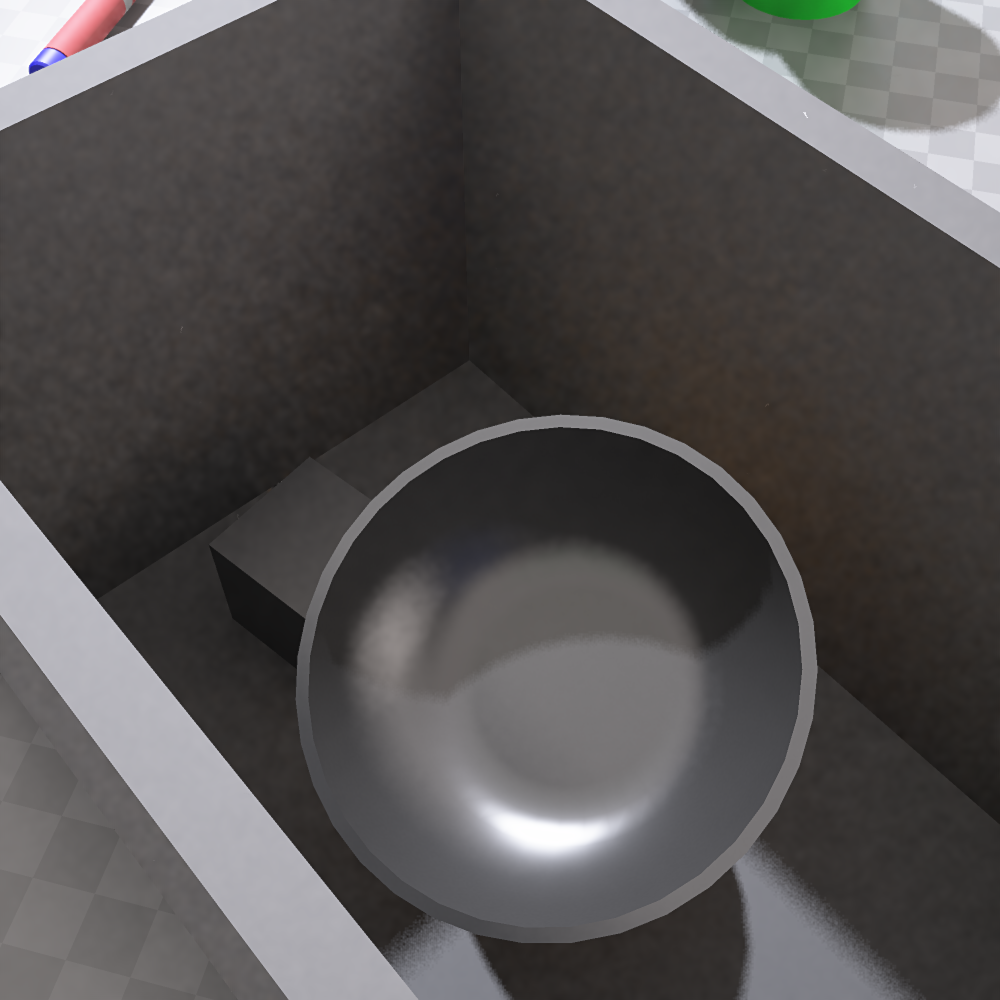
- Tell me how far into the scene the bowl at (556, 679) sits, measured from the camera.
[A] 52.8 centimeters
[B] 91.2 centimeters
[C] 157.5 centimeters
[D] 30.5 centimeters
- D
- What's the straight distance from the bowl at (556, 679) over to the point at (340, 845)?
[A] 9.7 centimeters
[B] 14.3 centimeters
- A
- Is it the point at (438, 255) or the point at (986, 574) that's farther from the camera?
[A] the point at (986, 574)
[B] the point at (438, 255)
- B
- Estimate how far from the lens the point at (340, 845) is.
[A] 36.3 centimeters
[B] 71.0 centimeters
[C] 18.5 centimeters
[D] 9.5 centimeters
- A
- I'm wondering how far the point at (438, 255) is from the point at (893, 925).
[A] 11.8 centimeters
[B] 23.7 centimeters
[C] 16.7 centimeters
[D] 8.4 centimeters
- B
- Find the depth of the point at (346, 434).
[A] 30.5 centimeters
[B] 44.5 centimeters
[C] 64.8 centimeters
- B
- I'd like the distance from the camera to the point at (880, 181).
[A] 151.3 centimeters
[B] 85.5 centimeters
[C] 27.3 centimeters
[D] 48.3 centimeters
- C
